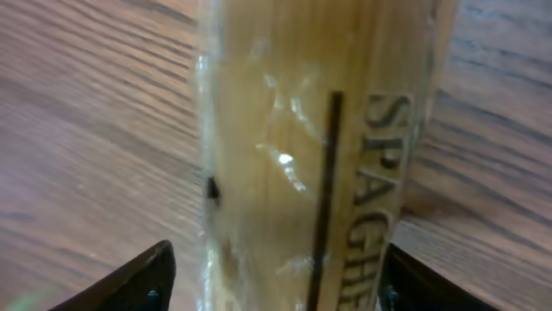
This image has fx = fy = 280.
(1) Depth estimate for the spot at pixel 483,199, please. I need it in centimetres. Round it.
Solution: 10
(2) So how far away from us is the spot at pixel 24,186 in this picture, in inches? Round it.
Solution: 7
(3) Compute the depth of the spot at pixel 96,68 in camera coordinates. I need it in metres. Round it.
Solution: 0.13
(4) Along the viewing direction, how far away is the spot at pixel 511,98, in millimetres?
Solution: 85
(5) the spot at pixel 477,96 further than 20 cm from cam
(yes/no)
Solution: no
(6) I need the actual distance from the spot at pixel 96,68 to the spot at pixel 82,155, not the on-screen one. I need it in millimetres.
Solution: 52
